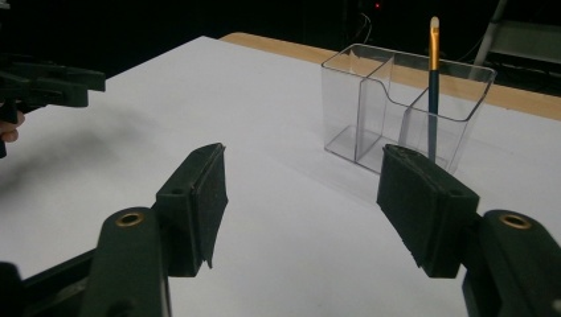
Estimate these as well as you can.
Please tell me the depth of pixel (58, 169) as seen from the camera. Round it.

It's 0.35 m away.

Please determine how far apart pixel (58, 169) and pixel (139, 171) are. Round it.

They're about 0.11 m apart.

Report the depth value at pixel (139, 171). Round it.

0.34 m.

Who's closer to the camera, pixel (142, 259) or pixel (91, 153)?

Pixel (142, 259), I think.

